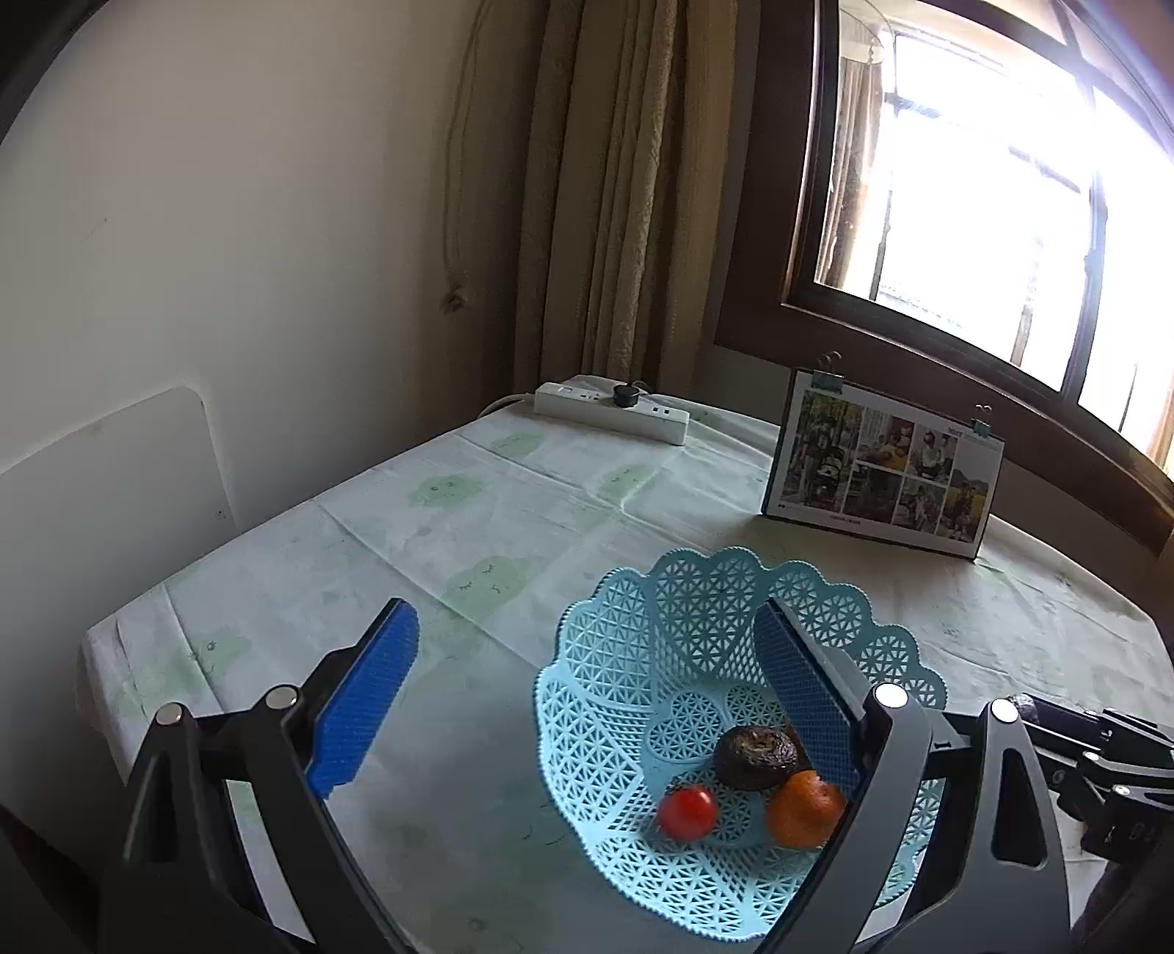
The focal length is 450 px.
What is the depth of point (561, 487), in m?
0.408
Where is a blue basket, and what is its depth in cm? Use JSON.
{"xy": [654, 671], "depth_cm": 23.2}
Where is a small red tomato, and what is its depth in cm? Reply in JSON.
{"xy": [687, 816], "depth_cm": 14.8}
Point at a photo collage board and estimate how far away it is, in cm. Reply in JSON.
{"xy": [862, 461], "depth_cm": 38.0}
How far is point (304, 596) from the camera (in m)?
0.250
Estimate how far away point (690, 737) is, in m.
0.203
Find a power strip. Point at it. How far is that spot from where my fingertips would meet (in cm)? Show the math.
Where the fingertips would meet: at (581, 600), depth ≈ 13.1 cm
Power strip: at (658, 422), depth ≈ 51.7 cm
Ahead = object depth - fingertip depth = 51.7 - 13.1 = 38.6 cm
Right of the fingertips ≈ 8.8 cm
Down from the fingertips ≈ -10.4 cm
Straight-line distance = sqrt(ahead^2 + right^2 + down^2) = sqrt(38.6^2 + 8.8^2 + (-10.4)^2) = 40.9 cm
